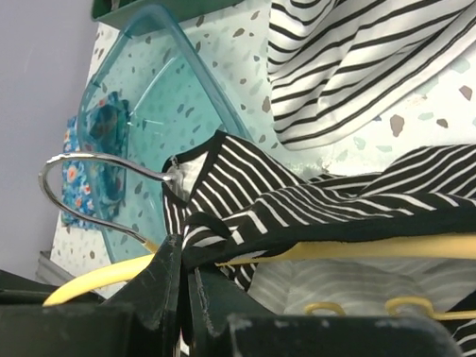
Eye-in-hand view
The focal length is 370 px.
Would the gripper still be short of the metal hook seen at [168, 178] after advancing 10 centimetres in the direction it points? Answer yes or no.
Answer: yes
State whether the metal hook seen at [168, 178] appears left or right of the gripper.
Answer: I'd say left.
